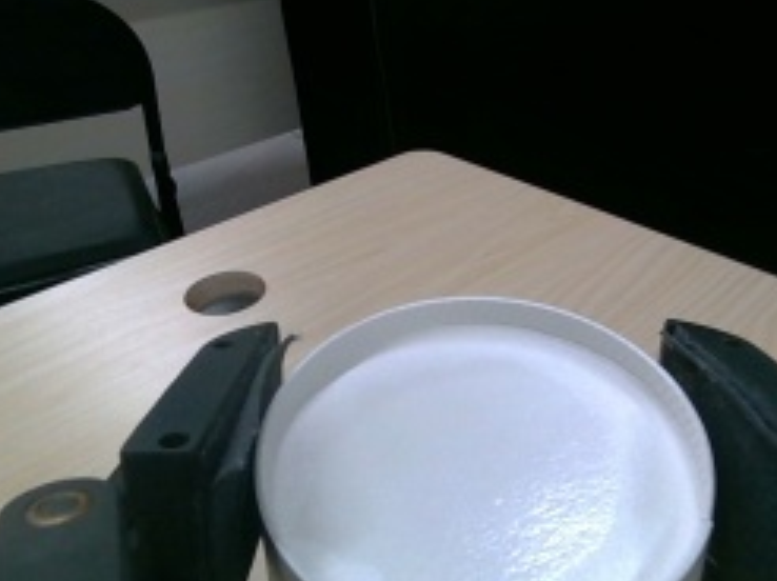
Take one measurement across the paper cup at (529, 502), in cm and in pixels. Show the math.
Real span: about 5.0 cm
Endpoints: (260, 502), (712, 502)
Span in pixels = 712 - 260 = 452 px
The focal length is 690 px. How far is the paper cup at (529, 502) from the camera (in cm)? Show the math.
Distance = focal length * real span / span in pixels = 690 * 5.0 / 452 = 7.6 cm
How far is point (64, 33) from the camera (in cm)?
77.1
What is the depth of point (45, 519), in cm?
6.5
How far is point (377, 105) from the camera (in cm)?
146.8
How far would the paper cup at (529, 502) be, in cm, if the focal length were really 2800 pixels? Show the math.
Distance = focal length * real span / span in pixels = 2800 * 5.0 / 452 = 31.0 cm
